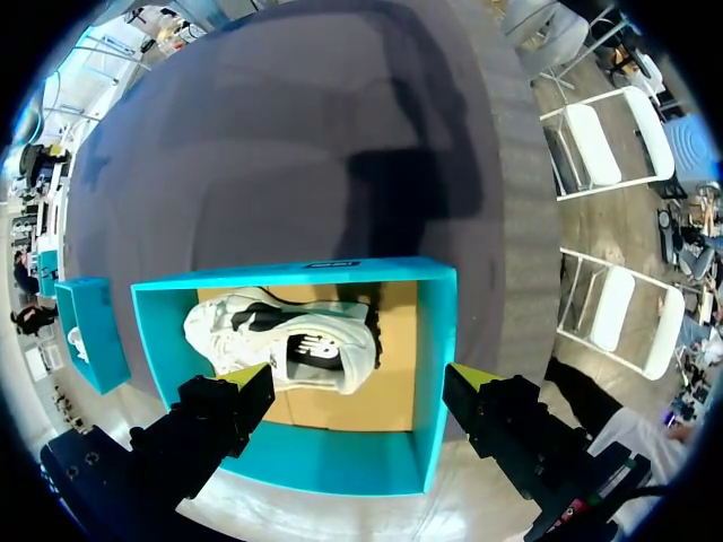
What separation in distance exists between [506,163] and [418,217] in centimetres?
17.2

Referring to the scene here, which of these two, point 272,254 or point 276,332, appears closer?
point 276,332

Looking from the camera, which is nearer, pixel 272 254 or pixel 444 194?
pixel 444 194

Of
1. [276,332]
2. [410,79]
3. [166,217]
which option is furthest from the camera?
[166,217]

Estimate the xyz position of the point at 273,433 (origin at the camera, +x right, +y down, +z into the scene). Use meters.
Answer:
(-0.152, 0.277, 0.337)

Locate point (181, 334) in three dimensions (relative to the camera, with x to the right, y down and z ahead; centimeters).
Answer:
(-28.0, 9.1, 29.1)

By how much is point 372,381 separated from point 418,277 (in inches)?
8.82

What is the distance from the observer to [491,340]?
0.32 metres

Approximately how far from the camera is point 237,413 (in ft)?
0.23

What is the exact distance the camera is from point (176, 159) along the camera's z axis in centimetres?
31.5

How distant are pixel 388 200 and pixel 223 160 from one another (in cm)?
27.5

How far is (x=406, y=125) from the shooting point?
0.29 m

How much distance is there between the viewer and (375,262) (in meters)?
0.24

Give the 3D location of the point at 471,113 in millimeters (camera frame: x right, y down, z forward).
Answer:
(171, -250, 273)

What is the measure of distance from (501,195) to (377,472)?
1.431ft

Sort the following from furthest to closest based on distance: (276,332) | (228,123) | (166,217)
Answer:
1. (166,217)
2. (228,123)
3. (276,332)

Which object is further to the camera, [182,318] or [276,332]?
[182,318]

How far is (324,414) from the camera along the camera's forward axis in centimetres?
35.0

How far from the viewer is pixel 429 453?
20.8 centimetres

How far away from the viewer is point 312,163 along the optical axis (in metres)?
0.30

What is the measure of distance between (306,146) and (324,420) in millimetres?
435

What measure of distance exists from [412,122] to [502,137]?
0.473ft

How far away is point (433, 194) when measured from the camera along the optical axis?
29.7 cm
